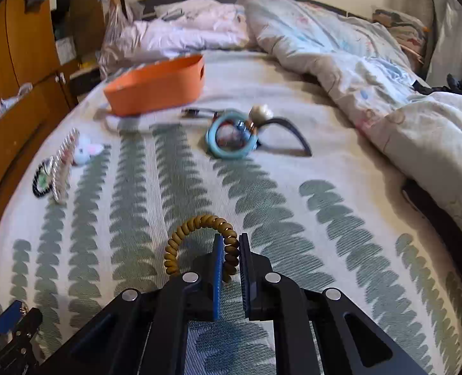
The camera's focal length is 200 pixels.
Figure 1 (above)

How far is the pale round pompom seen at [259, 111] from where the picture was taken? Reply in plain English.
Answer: I'd say 0.24 meters.
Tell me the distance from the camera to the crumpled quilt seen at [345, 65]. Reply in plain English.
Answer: Looks like 0.31 meters.
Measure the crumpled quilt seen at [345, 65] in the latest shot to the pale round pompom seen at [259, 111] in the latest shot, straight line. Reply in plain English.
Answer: Somewhere around 0.27 meters.
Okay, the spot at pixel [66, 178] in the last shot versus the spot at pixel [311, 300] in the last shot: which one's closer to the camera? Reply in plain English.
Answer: The spot at pixel [311, 300] in the last shot, by the look of it.
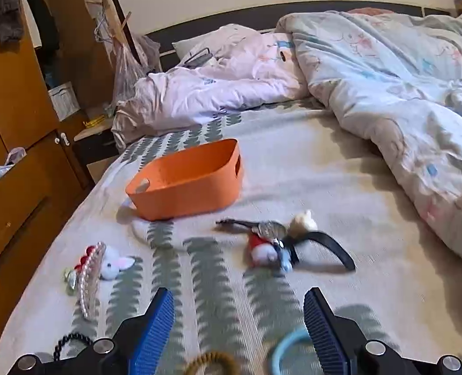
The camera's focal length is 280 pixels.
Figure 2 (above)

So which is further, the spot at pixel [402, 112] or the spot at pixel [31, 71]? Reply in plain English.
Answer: The spot at pixel [31, 71], it's more distant.
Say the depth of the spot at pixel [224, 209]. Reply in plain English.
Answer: Depth: 0.44 meters.
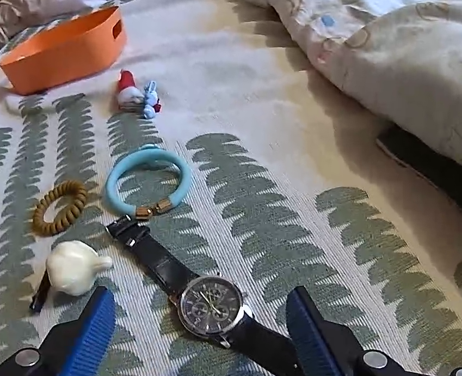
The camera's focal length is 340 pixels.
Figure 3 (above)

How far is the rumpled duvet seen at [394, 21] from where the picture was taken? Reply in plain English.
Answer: Maybe 0.29 meters.
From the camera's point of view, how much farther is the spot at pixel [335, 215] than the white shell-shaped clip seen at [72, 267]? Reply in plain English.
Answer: The spot at pixel [335, 215] is farther by 0.06 meters.
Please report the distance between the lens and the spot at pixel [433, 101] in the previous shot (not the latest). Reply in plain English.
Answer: Depth: 0.61 meters.
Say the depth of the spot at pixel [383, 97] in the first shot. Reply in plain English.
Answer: It's roughly 0.25 meters from the lens.
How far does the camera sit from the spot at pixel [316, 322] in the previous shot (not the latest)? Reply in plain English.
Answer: Maybe 0.09 meters.
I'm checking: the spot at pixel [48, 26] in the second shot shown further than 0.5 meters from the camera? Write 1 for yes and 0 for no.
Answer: 1
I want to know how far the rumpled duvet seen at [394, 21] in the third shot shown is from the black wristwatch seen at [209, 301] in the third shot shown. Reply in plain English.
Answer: Around 0.32 meters.
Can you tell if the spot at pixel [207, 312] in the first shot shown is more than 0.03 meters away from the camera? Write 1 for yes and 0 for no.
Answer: 1
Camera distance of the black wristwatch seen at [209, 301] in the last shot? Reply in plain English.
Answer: About 0.18 meters.
